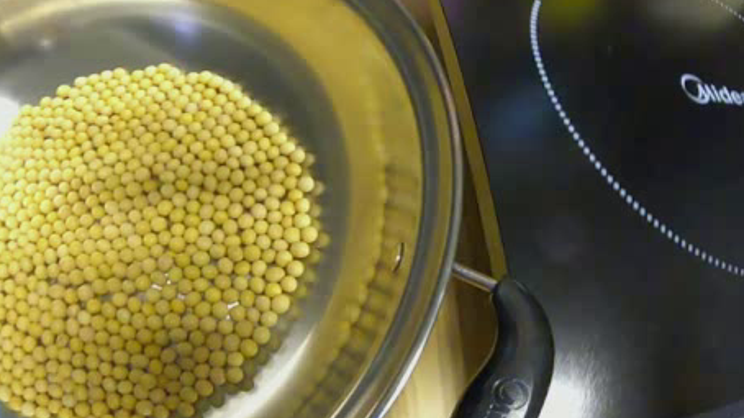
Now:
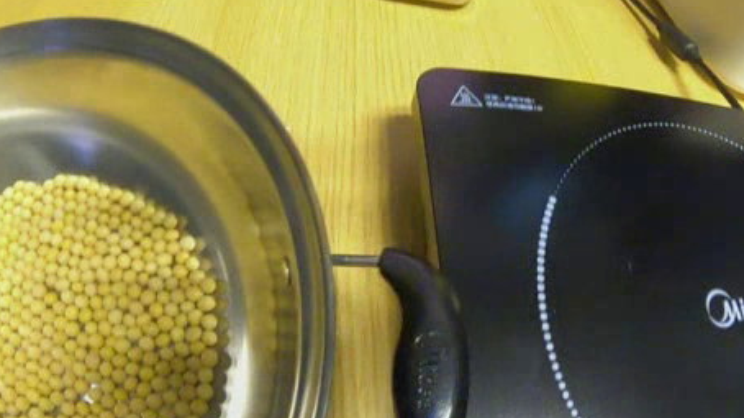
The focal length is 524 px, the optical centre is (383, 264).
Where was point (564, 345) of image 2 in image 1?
[565, 105]
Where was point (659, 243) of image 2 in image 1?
[631, 40]
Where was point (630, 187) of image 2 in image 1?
[600, 2]
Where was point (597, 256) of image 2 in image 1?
[579, 42]
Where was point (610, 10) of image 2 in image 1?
out of view
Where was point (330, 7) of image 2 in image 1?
out of view
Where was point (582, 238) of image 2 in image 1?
[565, 30]
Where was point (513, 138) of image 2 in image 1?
out of view
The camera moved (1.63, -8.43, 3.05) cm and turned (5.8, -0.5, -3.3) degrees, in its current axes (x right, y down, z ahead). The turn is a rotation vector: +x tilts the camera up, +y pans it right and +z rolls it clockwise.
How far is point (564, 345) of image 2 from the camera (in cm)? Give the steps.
Match in image 1: (565, 105)
Lens distortion: too large to triangulate
Estimated depth ≈ 17.0 cm
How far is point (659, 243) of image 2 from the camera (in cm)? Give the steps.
Match in image 1: (631, 40)
Lens distortion: too large to triangulate
Estimated depth ≈ 19.1 cm
